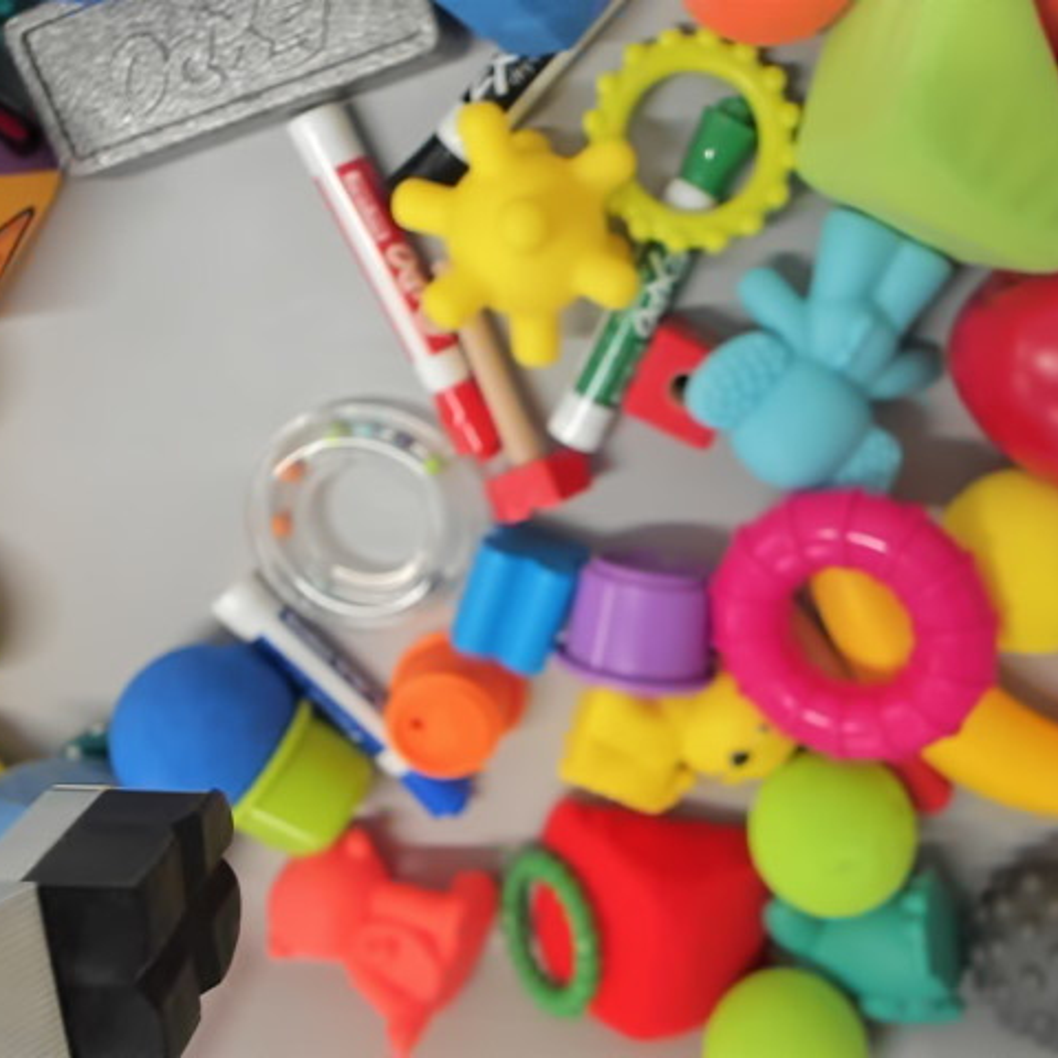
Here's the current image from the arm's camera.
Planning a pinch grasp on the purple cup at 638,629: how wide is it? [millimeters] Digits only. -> 48
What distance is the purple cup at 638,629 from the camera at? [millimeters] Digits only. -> 373
